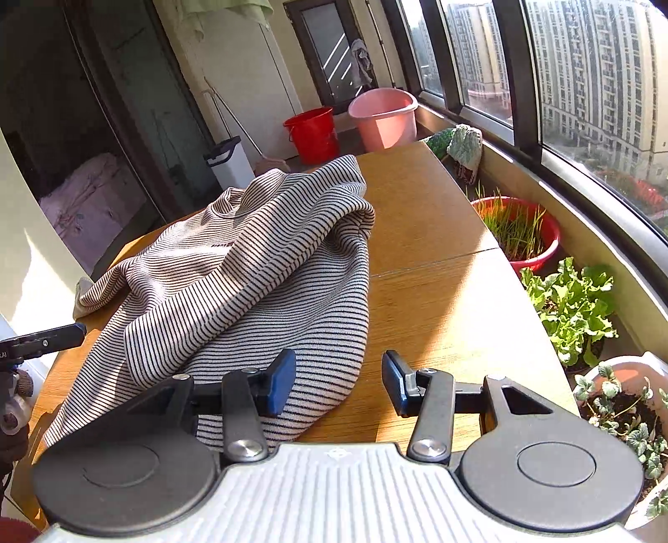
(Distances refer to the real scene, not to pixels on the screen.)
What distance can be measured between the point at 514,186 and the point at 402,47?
1.509 m

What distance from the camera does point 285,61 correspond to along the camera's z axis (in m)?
1.763

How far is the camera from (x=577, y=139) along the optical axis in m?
0.662

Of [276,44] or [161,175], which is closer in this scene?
[161,175]

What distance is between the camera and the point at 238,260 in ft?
0.858

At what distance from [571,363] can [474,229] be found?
19.66 inches

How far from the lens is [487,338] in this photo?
0.164 metres

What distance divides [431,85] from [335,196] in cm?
199.8

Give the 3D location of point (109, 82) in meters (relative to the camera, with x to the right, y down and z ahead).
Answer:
(-1.095, -0.965, 0.949)

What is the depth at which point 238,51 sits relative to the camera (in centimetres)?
162.1

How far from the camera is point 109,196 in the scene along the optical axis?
157.5cm

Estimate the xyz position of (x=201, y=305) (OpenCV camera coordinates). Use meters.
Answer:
(-0.109, 0.016, 0.233)

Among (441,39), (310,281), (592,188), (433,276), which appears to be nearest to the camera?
(433,276)

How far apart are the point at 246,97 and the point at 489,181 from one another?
1701 millimetres

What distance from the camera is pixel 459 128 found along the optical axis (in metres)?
1.192

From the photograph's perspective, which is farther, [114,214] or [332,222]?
[114,214]

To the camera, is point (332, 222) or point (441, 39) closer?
point (332, 222)

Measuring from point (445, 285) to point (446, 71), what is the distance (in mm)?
1616

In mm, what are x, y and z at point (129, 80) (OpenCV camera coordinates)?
(-1365, -1332, 1362)

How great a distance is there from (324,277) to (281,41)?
2.227 metres

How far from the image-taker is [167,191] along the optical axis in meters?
1.395

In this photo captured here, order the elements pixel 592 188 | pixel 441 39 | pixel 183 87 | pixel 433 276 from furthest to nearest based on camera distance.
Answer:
pixel 183 87
pixel 441 39
pixel 592 188
pixel 433 276

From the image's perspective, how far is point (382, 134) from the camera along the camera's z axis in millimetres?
1600
